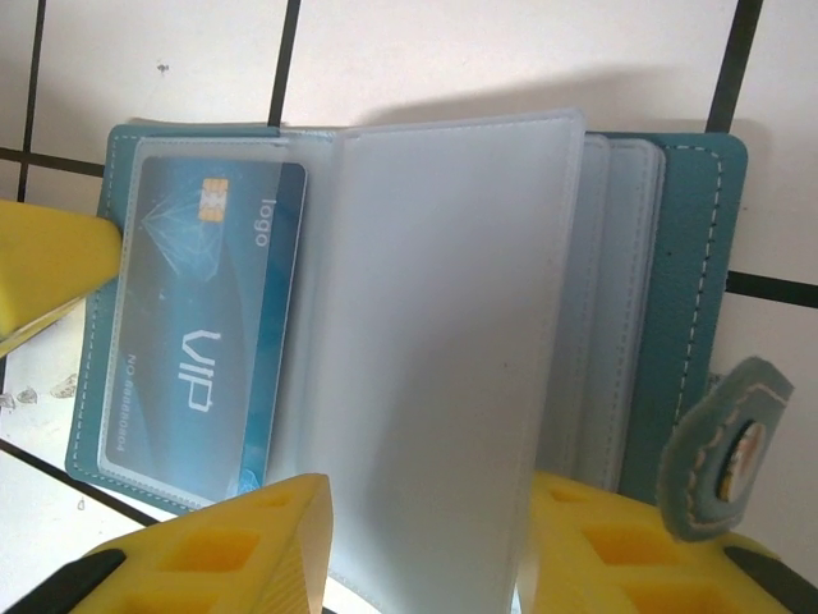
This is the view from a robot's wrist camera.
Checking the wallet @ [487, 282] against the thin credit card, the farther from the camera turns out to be the thin credit card.
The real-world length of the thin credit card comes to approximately 3.5 in.
